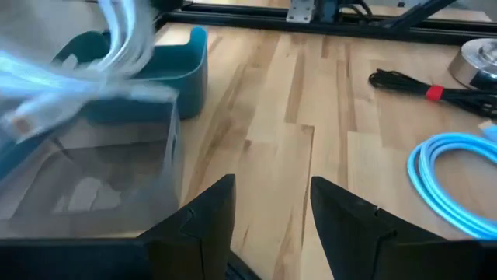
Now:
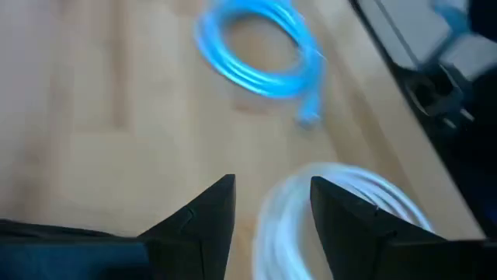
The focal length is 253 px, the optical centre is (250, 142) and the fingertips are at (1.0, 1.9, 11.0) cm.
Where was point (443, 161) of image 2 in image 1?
out of view
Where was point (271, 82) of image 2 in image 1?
[495, 232]
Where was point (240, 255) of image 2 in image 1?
out of view
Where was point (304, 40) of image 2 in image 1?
out of view
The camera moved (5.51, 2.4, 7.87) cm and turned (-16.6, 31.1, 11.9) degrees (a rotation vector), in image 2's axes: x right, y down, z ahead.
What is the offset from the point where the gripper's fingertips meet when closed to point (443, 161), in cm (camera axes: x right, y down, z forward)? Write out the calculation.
Match in image 1: out of view, so can't triangulate
Depth ≈ 28.0 cm
Right of the camera ≈ 21.7 cm
Down from the camera ≈ 2.1 cm
Offset = (right, down, depth) - fingertips = (21.7, 2.1, 28.0) - (1.0, 1.9, 11.0) = (20.7, 0.2, 17.0) cm
Between the fingers? no
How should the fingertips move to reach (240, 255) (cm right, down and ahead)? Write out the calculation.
Match in image 1: out of view, so can't triangulate
Depth ≈ 17.4 cm
Right of the camera = (x - centre x) · depth / focal length = (240 - 250) · 17.4 / 253 = -0.7 cm
Down from the camera = (y - centre y) · depth / focal length = (255 - 142) · 17.4 / 253 = 7.8 cm
Offset = (right, down, depth) - fingertips = (-0.7, 7.8, 17.4) - (1.0, 1.9, 11.0) = (-1.7, 5.9, 6.4) cm
Between the fingers? no
